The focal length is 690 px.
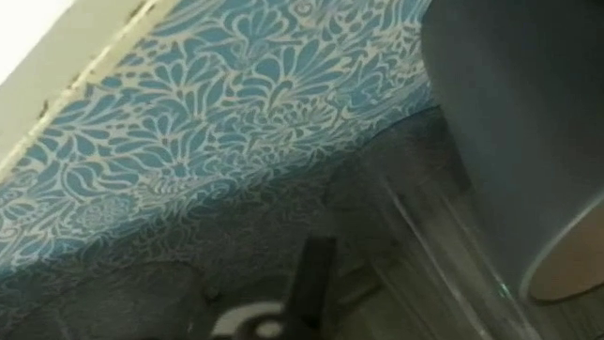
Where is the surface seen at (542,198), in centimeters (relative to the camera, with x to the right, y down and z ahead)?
(6.5, 0.8, 17.9)

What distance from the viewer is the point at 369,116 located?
0.944 feet

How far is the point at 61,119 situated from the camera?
205mm

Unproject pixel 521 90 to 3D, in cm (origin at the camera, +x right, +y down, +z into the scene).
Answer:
(6.4, -2.3, 19.5)

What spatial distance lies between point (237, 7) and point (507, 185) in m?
0.092

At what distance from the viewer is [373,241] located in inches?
14.14

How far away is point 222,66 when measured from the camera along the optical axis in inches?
8.53

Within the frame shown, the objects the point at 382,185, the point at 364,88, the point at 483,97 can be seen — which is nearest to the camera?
the point at 483,97

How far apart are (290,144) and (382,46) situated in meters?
0.055

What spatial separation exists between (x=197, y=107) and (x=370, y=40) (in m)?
0.064

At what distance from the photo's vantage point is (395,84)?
10.81 inches

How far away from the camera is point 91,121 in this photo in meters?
0.211

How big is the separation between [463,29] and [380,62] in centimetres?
4.2

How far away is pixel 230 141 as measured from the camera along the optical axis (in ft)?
0.831

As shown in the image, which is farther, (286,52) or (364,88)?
(364,88)

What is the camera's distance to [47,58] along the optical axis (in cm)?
20.3

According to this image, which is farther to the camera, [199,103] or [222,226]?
[222,226]

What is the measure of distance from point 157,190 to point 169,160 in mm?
18

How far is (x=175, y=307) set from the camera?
1.092ft

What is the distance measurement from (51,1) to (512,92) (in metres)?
0.533

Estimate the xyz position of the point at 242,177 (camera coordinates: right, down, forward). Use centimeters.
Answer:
(-2.3, 0.3, 27.9)

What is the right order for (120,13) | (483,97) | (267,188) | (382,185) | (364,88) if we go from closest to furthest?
(120,13), (483,97), (364,88), (267,188), (382,185)

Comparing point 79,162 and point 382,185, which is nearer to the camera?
point 79,162
